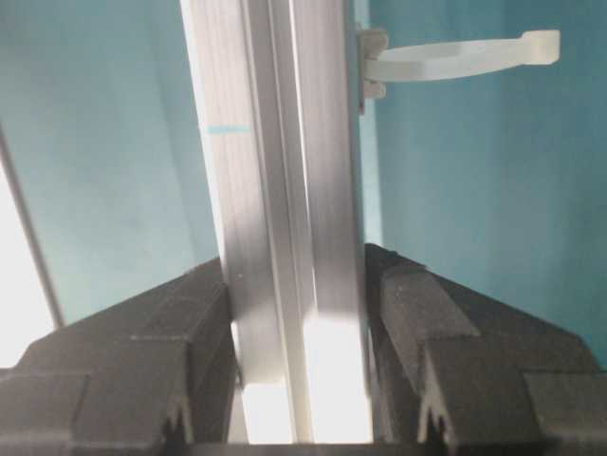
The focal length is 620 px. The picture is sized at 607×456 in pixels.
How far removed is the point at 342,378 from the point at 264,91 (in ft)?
0.208

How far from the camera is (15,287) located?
20.60 inches

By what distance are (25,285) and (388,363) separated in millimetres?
467

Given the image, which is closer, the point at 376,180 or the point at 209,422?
the point at 209,422

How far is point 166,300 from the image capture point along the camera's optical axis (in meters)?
0.109

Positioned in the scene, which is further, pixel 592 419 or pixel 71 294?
pixel 71 294

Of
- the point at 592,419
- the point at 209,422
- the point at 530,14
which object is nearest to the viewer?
the point at 592,419

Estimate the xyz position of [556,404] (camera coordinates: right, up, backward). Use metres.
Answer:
(0.032, -0.021, -0.078)

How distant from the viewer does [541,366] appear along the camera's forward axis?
0.082 meters

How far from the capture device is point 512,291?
47.3 cm

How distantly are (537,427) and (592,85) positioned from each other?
38.1 centimetres

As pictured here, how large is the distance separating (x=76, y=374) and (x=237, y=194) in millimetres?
51

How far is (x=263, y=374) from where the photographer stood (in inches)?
5.32

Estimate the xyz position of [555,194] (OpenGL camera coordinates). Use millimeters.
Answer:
(181, 30, -436)

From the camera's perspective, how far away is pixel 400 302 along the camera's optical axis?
111 millimetres

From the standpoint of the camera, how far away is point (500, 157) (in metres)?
0.431

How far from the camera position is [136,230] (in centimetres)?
49.7

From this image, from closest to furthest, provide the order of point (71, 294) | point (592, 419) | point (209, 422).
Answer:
point (592, 419) → point (209, 422) → point (71, 294)

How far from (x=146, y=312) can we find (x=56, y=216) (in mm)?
435

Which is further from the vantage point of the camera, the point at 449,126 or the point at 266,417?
the point at 449,126

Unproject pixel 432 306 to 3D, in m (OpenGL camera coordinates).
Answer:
(0.023, -0.012, -0.105)

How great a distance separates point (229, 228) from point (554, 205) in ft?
1.223

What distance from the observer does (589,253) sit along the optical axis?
450mm
